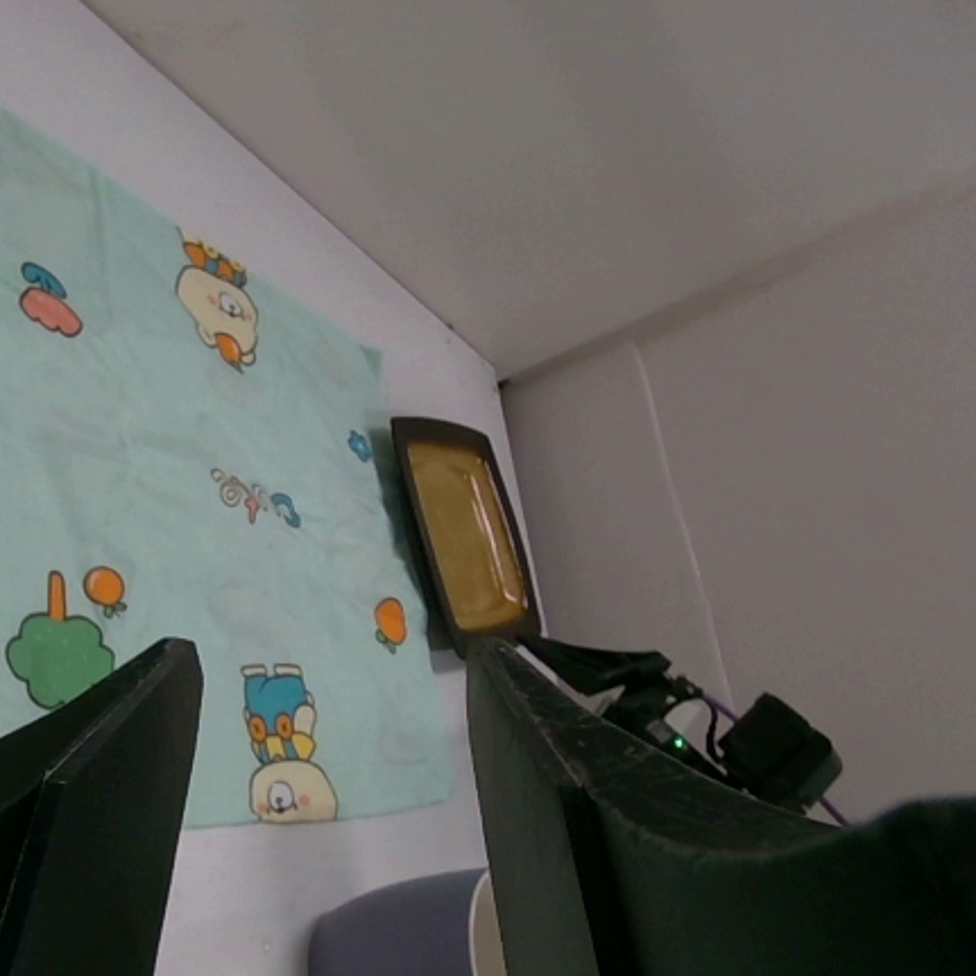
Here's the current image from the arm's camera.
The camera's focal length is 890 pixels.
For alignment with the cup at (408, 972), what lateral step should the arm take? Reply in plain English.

2.8 centimetres to the right or so.

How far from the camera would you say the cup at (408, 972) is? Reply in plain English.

41.1 centimetres.

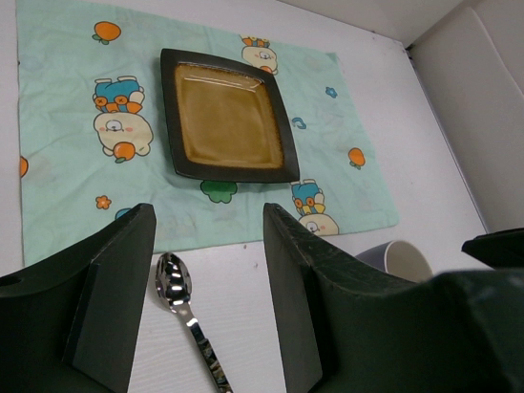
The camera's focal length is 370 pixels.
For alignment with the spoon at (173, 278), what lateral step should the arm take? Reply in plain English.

4.3 centimetres to the left or so.

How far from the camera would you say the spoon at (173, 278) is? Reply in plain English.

38.4 centimetres.

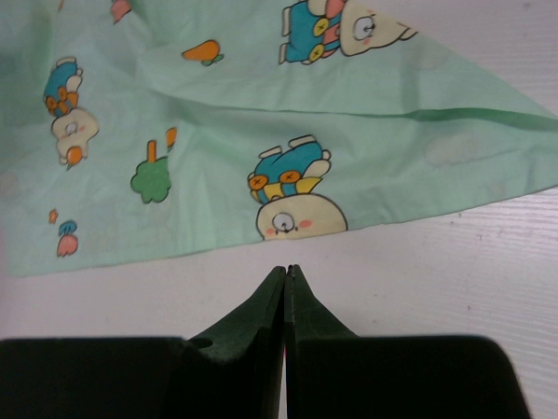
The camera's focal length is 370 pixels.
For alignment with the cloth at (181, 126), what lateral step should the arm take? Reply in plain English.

10.2 centimetres to the left or so.

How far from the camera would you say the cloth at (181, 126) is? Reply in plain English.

33.5 centimetres.

